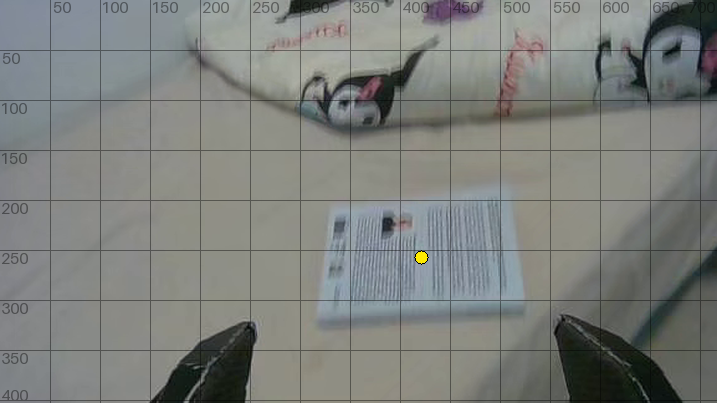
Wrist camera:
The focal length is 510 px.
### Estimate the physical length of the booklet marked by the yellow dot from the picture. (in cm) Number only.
19.8

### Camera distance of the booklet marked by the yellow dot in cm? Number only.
52.4

